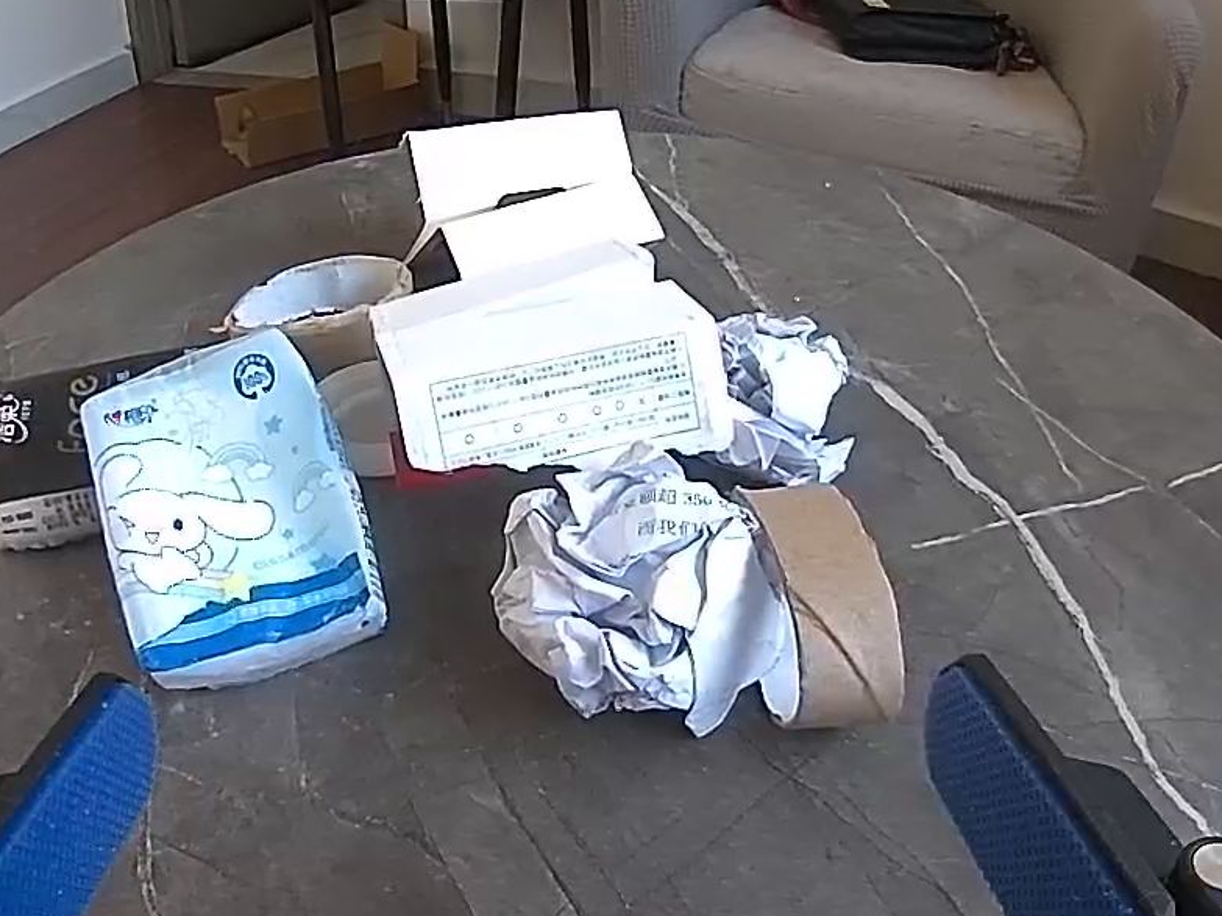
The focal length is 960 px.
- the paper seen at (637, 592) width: 5.0 cm
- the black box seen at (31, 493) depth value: 21.5 cm
